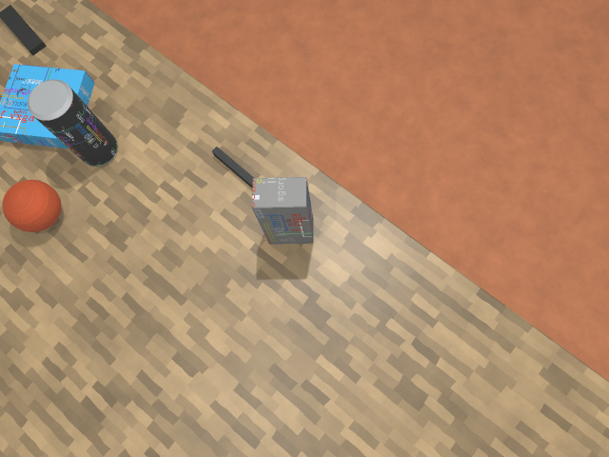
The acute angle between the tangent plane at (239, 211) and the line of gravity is 90 degrees.
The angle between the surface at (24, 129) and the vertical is 89 degrees.
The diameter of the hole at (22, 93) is 16 mm.
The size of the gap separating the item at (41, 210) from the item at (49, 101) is 52 mm.
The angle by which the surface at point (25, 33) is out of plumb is 90 degrees.
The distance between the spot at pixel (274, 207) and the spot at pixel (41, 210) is 312 mm.
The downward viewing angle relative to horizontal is 72 degrees.
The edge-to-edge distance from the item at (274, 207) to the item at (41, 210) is 267 mm.
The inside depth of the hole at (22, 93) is 4 mm.
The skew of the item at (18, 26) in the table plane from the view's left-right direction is 48 degrees.
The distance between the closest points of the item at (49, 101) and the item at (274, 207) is 234 mm.
